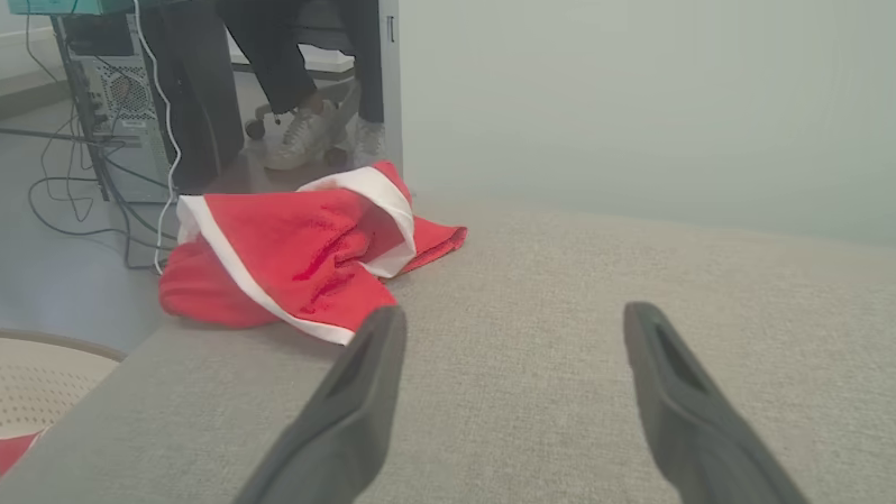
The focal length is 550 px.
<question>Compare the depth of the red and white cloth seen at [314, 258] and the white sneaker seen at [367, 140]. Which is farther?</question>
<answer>white sneaker</answer>
